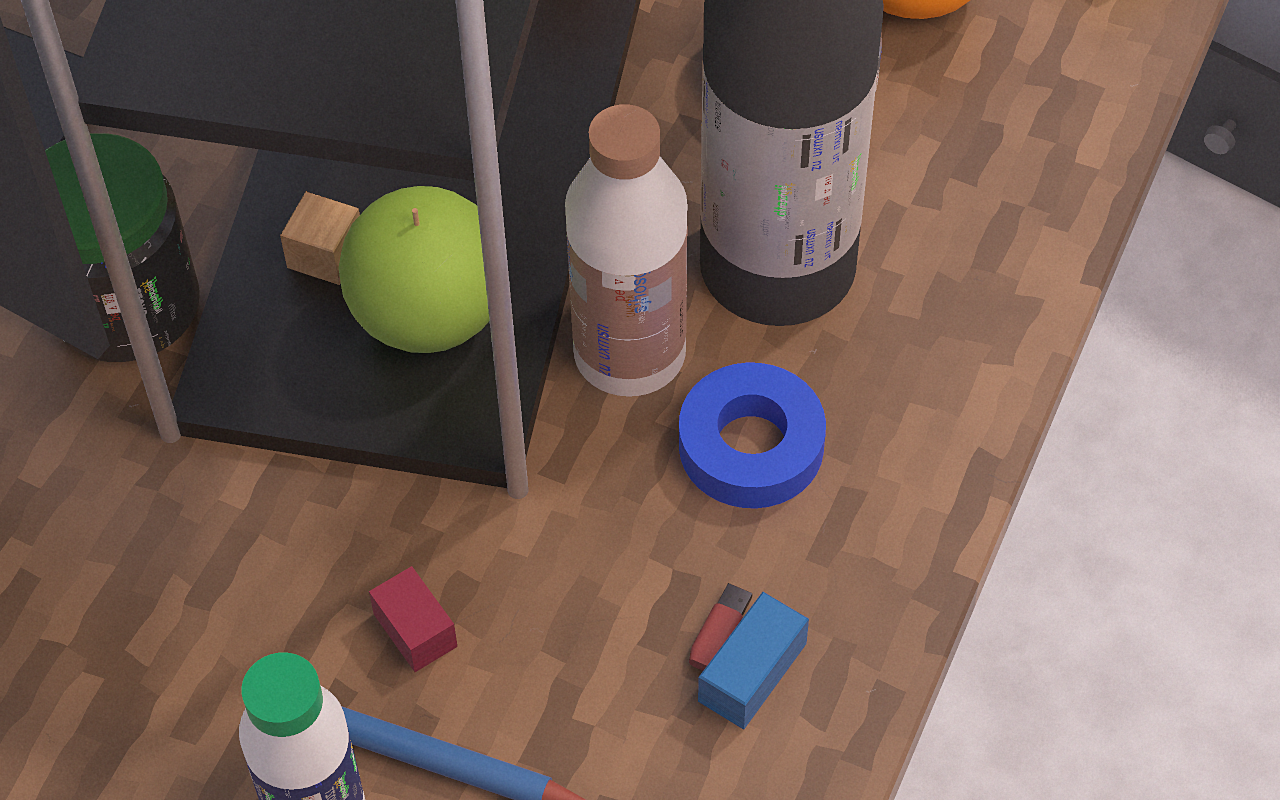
Operator: Can you tell how far point x=41, y=99 is from the camera?
Robot: roughly 129.1 cm
Operator: Can you tell how far the USB stick at x=719, y=625 is from the camera?
Robot: roughly 112.7 cm
Operator: Can you tell how far the cube at x=317, y=236 is from the camera?
Robot: roughly 120.3 cm
Operator: Can you tell how far the block at x=413, y=619 is from the camera?
Robot: roughly 111.6 cm
